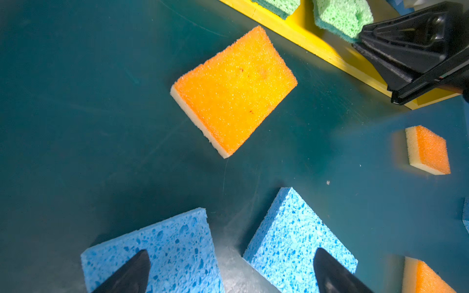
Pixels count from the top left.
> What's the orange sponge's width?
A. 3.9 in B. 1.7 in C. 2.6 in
C. 2.6 in
